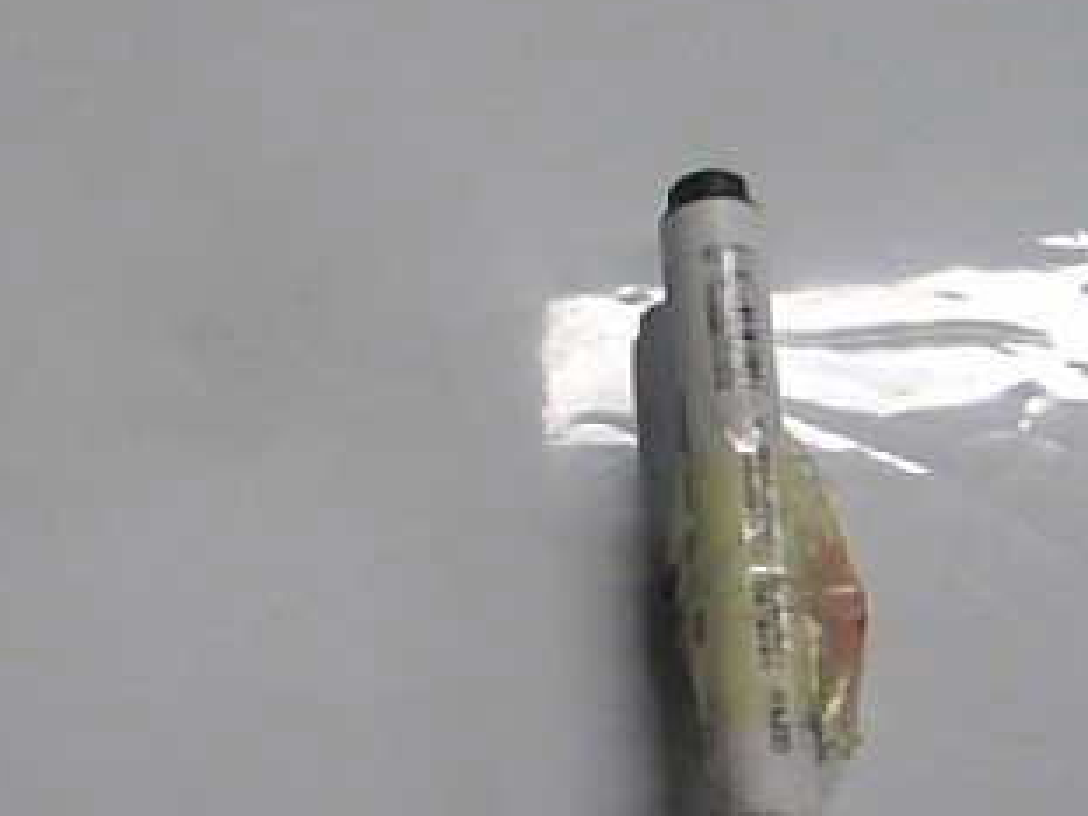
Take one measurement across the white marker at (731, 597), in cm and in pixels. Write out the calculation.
True size ~ 3.0 cm
Edges: (663, 617), (854, 563)
Apparent size = sqrt((854 - 663)**2 + (617 - 563)**2) = 198 px
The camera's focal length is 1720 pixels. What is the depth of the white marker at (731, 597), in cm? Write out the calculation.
Distance = focal length * true size / apparent size = 1720 * 3.0 / 198 = 26.1 cm
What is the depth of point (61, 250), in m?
0.302
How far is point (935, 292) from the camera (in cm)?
29.2
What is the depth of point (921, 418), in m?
0.284
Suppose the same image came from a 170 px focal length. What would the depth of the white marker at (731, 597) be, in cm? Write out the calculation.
Distance = focal length * true size / apparent size = 170 * 3.0 / 198 = 2.6 cm
